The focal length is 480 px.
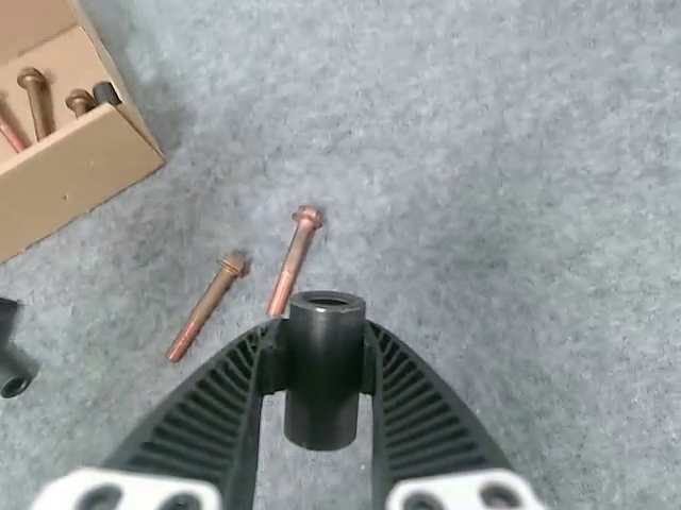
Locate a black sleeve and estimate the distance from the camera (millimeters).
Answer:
(325, 388), 118 millimeters

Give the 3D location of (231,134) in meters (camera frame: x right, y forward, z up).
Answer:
(-0.089, 0.357, 0.090)

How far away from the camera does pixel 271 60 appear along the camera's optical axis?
0.38m

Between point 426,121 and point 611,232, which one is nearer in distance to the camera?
point 611,232

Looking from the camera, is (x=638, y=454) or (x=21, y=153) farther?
(x=21, y=153)

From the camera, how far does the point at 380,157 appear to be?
0.34 m

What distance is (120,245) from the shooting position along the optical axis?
1.097 ft

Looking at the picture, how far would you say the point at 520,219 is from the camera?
0.31m

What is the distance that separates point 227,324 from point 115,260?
96mm

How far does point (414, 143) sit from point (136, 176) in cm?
20.0

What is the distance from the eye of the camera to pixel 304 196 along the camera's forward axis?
1.086ft

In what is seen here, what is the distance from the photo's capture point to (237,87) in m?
0.37

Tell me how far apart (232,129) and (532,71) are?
0.22 meters

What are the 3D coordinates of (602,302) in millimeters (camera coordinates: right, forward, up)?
(148, 283, -27)

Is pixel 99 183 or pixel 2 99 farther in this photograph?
pixel 2 99

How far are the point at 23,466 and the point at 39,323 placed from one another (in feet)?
0.29

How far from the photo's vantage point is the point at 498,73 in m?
0.35

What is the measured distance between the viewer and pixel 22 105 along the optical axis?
390mm
